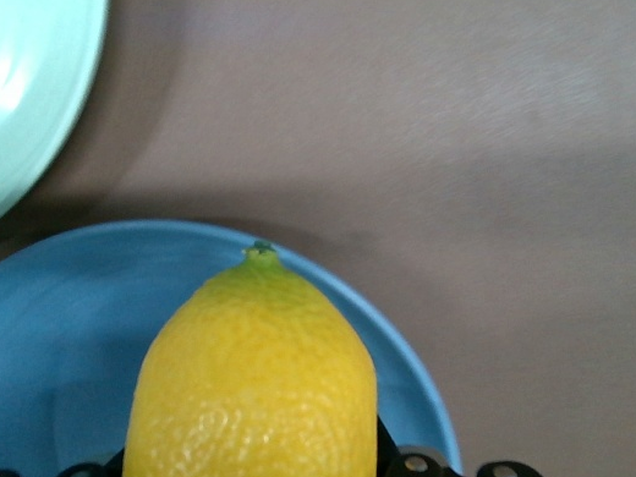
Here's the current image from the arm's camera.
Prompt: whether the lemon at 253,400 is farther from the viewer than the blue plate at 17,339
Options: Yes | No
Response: No

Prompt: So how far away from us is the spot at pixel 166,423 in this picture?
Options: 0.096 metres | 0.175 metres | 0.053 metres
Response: 0.096 metres

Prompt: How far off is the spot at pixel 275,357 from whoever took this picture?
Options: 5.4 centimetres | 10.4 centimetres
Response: 10.4 centimetres

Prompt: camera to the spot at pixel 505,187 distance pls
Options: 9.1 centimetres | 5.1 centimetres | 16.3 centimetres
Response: 16.3 centimetres

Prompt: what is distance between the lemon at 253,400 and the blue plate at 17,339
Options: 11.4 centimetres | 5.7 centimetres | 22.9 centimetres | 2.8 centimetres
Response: 11.4 centimetres

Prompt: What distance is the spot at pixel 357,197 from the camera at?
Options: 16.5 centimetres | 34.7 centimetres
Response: 16.5 centimetres

